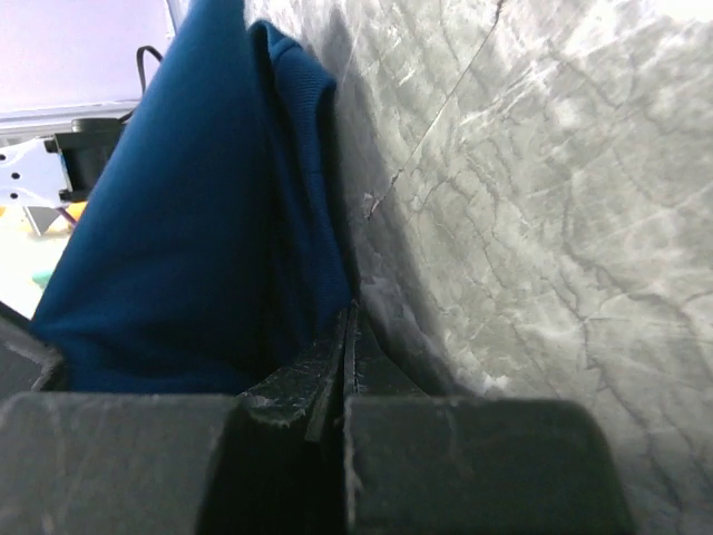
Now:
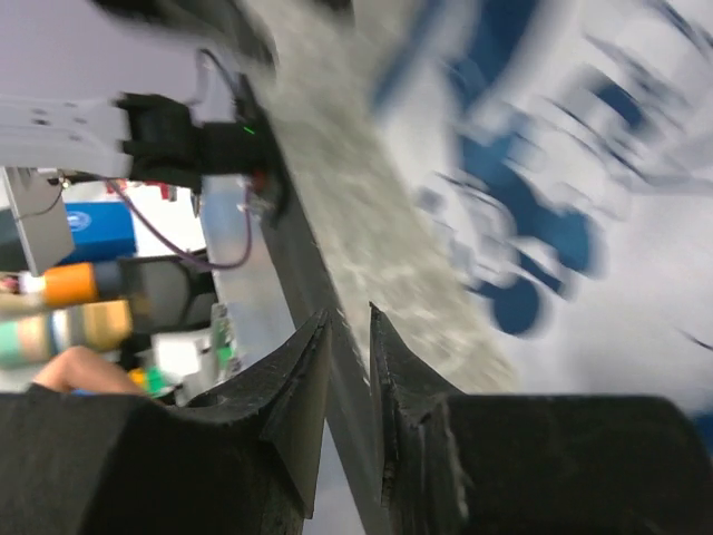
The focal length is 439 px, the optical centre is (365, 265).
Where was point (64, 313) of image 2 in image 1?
hidden
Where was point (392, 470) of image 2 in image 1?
on the gripper
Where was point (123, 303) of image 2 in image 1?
hidden
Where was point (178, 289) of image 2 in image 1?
hidden
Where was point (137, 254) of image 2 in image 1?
hidden
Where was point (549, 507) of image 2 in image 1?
on the gripper
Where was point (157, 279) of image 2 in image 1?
hidden
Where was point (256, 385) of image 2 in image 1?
on the gripper
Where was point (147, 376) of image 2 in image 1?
hidden
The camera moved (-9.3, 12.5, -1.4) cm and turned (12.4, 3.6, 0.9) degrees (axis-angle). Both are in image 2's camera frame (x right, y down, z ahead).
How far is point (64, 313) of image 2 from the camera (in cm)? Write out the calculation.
Same point in image 1: hidden, so can't triangulate
Depth by eye ≈ 241.3 cm
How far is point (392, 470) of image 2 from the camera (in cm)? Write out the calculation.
Same point in image 1: it moves with the camera, so can't triangulate
Depth by eye ≈ 5.3 cm
